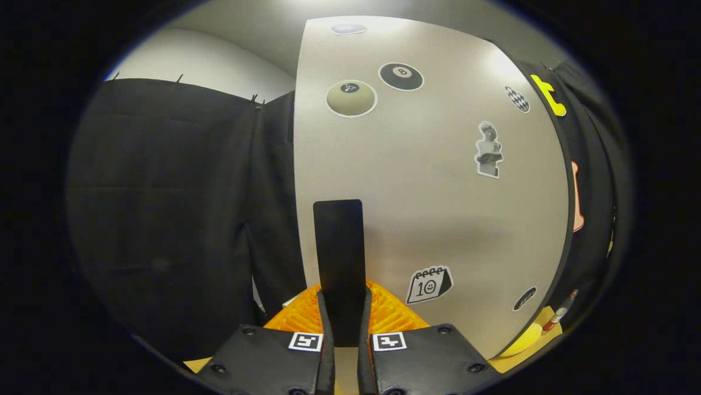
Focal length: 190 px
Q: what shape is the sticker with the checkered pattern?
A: It's an oval as seen from this angle.
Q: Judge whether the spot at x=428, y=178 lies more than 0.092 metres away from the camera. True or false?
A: true
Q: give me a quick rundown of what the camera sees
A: A gripper with orange fingers and two square markers is in front of a large pale panel with a flat black piece on it. The panel has several stickers, including a statue and a calendar page. Black cloth hangs on the left, and there are some yellow items at the right edge.
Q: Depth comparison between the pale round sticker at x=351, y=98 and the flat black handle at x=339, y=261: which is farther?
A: Probably the pale round sticker.
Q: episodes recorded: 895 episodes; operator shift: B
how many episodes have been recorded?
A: 895 episodes
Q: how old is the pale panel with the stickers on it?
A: Can't tell its age from a photo.
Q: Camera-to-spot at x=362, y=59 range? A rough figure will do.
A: Depth: 0.16 metres.
